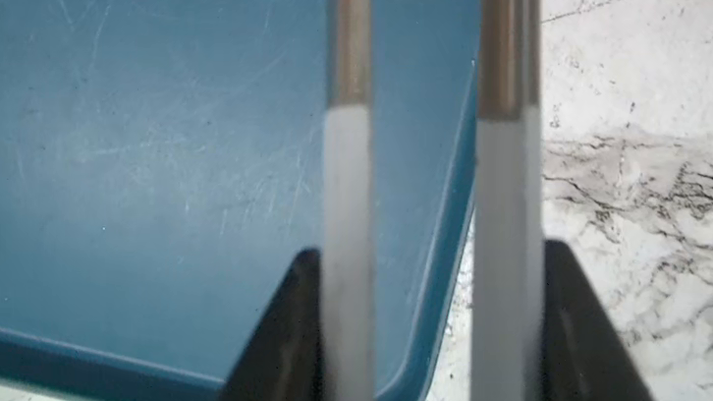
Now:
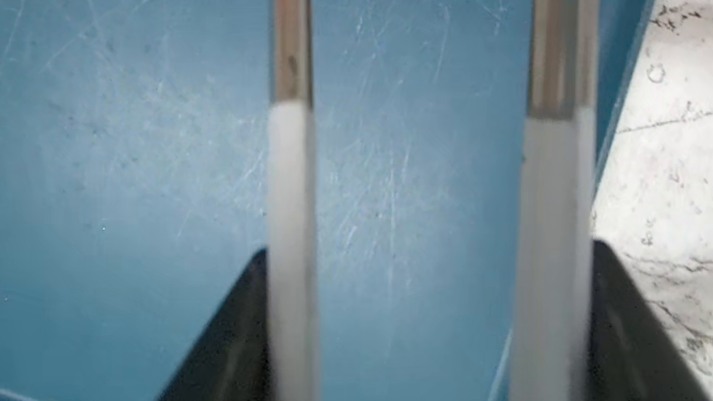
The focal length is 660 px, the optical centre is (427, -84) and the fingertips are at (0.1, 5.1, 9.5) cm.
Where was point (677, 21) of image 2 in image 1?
out of view
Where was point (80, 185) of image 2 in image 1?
[33, 109]
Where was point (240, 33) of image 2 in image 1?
out of view
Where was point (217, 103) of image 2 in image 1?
[162, 23]
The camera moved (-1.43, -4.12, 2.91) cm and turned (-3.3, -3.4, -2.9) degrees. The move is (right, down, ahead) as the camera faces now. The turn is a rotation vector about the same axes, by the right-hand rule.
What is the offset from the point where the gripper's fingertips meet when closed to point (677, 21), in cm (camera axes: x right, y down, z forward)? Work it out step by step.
Same point in image 1: out of view, so can't triangulate
Depth by eye ≈ 22.1 cm
Right of the camera ≈ 8.4 cm
Down from the camera ≈ 3.3 cm
Offset = (right, down, depth) - fingertips = (8.4, 3.3, 22.1) - (0.1, 5.1, 9.5) = (8.3, -1.8, 12.6) cm
Would the fingertips close on that exact spot? no
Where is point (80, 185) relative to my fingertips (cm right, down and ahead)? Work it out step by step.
Same point in image 1: (33, 109)
Lens distortion: small
With the camera's turn undone = (33, 109) rotated by (3.3, 3.4, 2.9) degrees = (82, 45)
Parallax in y = 45 - 185 = -140 px
Pixels from centre = 45 - (-84) = 129 px
Depth = (focal length × move down - pixels from centre × move ahead) / parallax = (660 × (-4.12) - 129 × 2.91) / (-140) = (-2719.2 - 375.39) / (-140) = -3094.59 / (-140) = 22.1 cm
Right of the camera ≈ -11.6 cm
Down from the camera ≈ 8.4 cm
Offset = (right, down, depth) - fingertips = (-11.6, 8.4, 22.1) - (0.1, 5.1, 9.5) = (-11.7, 3.3, 12.6) cm
Would the fingertips close on that exact spot? no
